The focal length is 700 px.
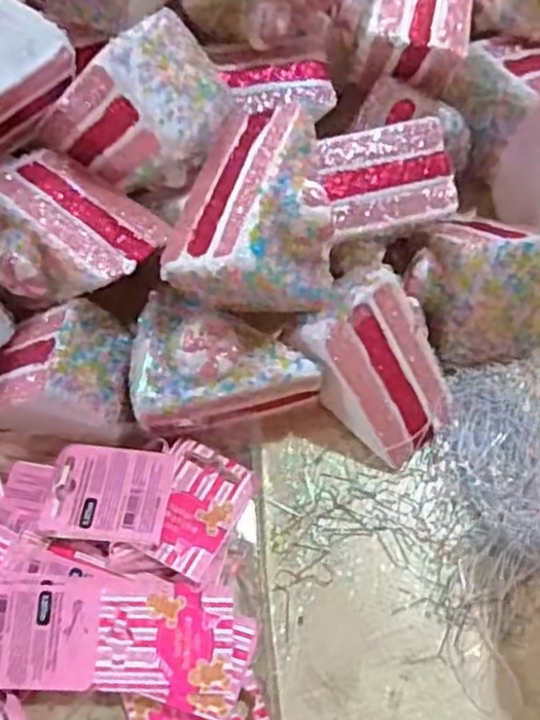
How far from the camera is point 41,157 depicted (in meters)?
0.336

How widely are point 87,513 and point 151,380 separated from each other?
2.63 inches

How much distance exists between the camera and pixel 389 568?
1.069 feet

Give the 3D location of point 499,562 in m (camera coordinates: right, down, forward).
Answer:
(0.106, 0.097, 0.325)

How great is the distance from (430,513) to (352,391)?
0.238 ft

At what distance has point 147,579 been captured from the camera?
11.86 inches

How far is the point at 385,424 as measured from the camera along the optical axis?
0.332 metres

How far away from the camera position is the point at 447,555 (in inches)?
12.87

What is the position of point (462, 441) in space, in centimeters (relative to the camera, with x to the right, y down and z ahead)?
(9.4, 4.3, 34.8)

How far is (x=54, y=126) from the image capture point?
0.336 metres

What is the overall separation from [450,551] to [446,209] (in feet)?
0.547

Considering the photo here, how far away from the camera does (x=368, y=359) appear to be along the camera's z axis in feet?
1.054

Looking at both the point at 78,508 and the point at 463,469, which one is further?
the point at 463,469

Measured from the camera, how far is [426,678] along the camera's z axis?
0.995ft

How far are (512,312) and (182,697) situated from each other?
234 millimetres

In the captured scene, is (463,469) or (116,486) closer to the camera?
(116,486)

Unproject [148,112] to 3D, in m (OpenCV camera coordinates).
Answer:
(-0.051, -0.099, 0.296)

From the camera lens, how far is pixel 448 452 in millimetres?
347

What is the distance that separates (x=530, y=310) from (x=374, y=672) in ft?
0.610

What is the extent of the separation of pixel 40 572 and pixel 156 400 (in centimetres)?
9.4
